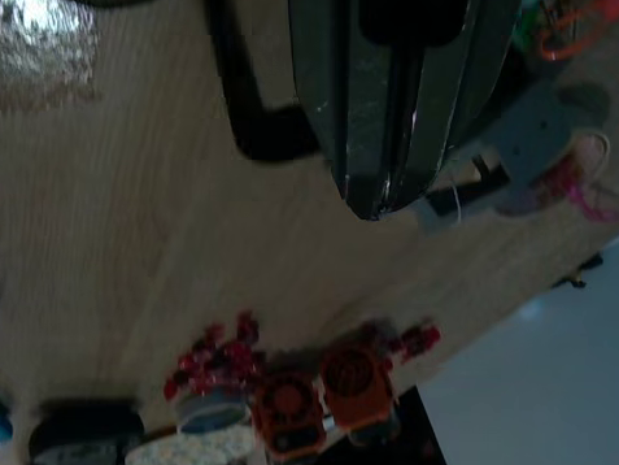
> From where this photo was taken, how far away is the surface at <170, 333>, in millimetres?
about 393 mm
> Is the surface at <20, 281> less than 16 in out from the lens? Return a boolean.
true
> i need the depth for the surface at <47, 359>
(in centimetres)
about 37.6 cm
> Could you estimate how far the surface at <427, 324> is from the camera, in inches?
about 20.4 in
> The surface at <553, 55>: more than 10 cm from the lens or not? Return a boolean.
true
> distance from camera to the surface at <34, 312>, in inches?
about 12.8 in
